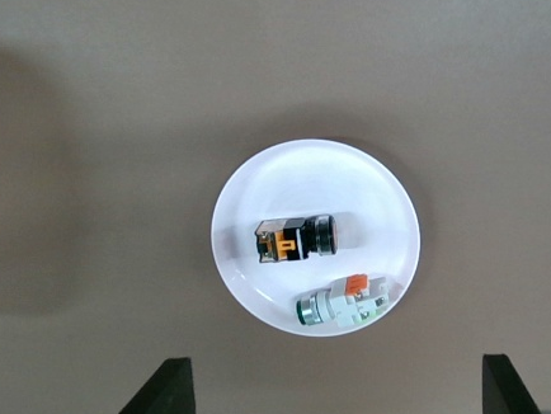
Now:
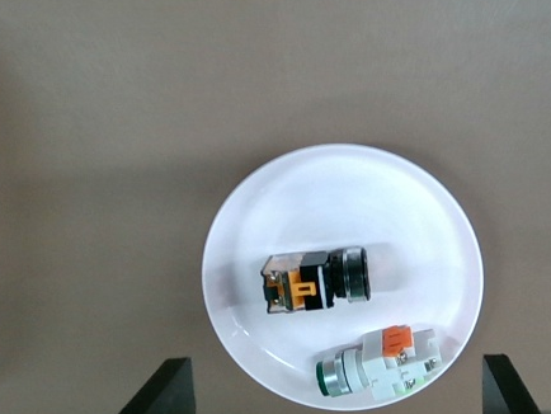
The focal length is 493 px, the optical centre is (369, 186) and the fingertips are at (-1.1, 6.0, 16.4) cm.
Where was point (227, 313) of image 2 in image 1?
[230, 263]
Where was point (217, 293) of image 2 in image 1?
[222, 249]
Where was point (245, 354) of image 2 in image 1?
[244, 294]
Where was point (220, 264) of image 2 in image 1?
[224, 227]
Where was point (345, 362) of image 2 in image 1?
[318, 300]
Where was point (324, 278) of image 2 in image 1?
[301, 237]
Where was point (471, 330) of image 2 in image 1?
[411, 278]
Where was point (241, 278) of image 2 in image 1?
[240, 237]
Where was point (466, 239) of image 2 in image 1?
[409, 211]
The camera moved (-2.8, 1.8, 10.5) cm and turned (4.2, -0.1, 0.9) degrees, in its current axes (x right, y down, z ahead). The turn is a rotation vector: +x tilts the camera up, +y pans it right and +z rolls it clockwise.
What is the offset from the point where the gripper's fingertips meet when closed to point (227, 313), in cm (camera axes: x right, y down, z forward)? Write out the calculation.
Match in image 1: (230, 263)
Lens distortion: small, but the point shifts too little to triangulate reliably
Depth by eye ≈ 33.3 cm
Right of the camera = (x − centre x) × depth ÷ focal length = (227 − 369) × 33.3 ÷ 493 = -9.6 cm
Down from the camera = (y − centre y) × depth ÷ focal length = (313 − 186) × 33.3 ÷ 493 = 8.6 cm
From the fingertips = (right, down, depth) − fingertips = (-9.6, 8.6, 33.3) − (-1.1, 6.0, 16.4) = (-8.5, 2.6, 16.9) cm
If I closed now, would that point be between the fingertips? no
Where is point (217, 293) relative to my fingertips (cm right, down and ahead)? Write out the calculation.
Match in image 1: (222, 249)
Lens distortion: small
Without the rotation = (222, 249) rotated by (-4.2, 0.1, -0.9) degrees = (222, 288)
Shift in x = 222 − 217 = 5 px, too small to triangulate
Depth by eye ≈ 32.9 cm
Right of the camera = (x − centre x) × depth ÷ focal length = (217 − 369) × 32.9 ÷ 493 = -10.1 cm
Down from the camera = (y − centre y) × depth ÷ focal length = (293 − 186) × 32.9 ÷ 493 = 7.1 cm
From the fingertips = (right, down, depth) − fingertips = (-10.1, 7.1, 32.9) − (-1.1, 6.0, 16.4) = (-9.0, 1.1, 16.5) cm
If I closed now, would that point be between the fingertips? no
